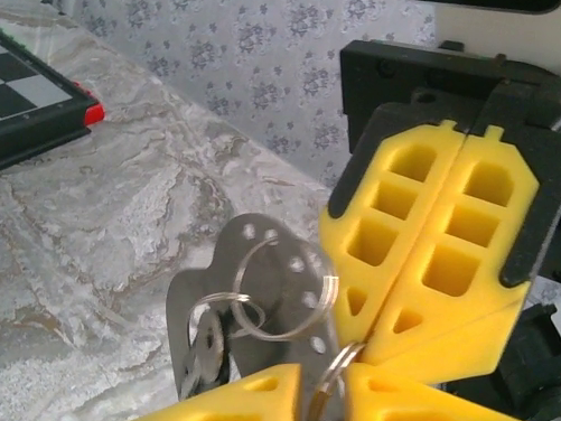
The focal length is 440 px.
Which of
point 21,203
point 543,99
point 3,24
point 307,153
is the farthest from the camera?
point 307,153

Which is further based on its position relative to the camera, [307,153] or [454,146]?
[307,153]

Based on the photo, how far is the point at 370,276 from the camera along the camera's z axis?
0.098 m

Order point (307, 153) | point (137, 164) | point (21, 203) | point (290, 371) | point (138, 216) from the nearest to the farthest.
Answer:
point (290, 371), point (21, 203), point (138, 216), point (137, 164), point (307, 153)

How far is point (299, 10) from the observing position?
62.6cm

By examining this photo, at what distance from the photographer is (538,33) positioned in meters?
0.115

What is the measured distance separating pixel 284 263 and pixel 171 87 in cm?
60.6

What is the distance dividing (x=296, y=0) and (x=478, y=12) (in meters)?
0.557

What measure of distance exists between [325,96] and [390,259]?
0.605 m

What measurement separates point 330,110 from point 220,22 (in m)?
0.210

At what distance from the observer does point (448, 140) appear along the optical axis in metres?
0.107

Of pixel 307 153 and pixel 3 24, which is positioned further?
pixel 307 153

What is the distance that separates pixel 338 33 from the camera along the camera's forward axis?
24.51 inches

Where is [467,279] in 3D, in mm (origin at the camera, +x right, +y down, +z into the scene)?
(41, 15, 94)

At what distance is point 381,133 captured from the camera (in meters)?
0.114

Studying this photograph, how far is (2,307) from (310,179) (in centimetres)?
42.1

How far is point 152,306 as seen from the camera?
38.7 cm

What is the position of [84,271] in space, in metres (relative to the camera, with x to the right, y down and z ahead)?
(-0.165, 0.052, 0.382)

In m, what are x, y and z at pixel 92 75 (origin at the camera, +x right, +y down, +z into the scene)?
(-0.241, -0.173, 0.586)

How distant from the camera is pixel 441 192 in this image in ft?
0.332

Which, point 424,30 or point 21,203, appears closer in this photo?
point 21,203

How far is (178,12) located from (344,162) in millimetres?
342

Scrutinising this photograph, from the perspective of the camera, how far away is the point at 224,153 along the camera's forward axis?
23.47 inches
